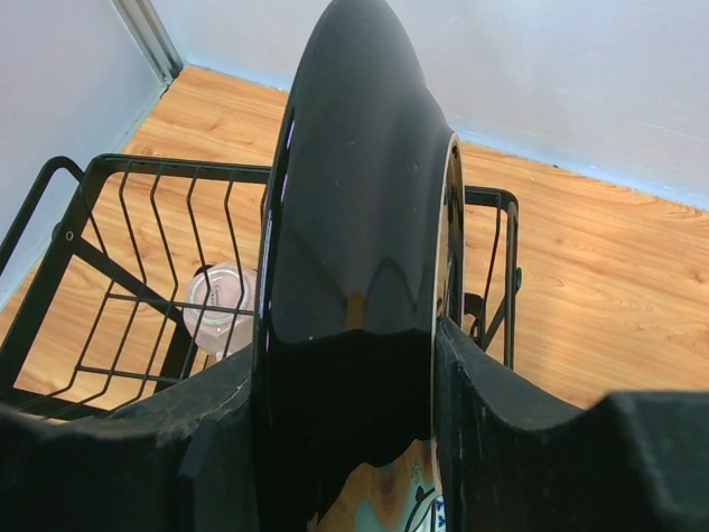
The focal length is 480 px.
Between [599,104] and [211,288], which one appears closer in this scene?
[211,288]

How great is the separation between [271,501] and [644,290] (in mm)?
517

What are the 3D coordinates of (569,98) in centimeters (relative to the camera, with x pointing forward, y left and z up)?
(48.8, -22.7, 17.7)

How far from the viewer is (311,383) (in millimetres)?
97

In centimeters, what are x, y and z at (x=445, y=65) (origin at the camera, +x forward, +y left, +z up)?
(52.0, -10.1, 22.1)

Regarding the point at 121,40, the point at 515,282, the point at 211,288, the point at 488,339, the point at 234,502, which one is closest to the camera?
the point at 234,502

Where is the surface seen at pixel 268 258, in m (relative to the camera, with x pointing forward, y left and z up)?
(0.094, 0.016, 0.002)

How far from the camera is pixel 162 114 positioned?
662mm

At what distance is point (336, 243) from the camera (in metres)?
0.10

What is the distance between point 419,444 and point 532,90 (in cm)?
47.8

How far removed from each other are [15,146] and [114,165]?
360 millimetres

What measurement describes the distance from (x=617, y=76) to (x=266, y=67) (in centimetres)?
43.4

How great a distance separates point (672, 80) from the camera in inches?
16.63

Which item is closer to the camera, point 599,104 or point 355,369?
point 355,369

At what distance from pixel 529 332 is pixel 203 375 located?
448 mm

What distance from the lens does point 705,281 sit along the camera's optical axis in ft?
1.61

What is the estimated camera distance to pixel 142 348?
52.2 cm

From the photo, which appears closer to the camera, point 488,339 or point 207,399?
point 207,399

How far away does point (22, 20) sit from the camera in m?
0.53

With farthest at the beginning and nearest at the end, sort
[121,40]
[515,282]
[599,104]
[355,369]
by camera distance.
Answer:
[121,40] → [599,104] → [515,282] → [355,369]

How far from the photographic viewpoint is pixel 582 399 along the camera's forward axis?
45.4cm

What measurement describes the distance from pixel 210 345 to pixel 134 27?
49.6 centimetres

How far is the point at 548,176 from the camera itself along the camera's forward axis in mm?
565
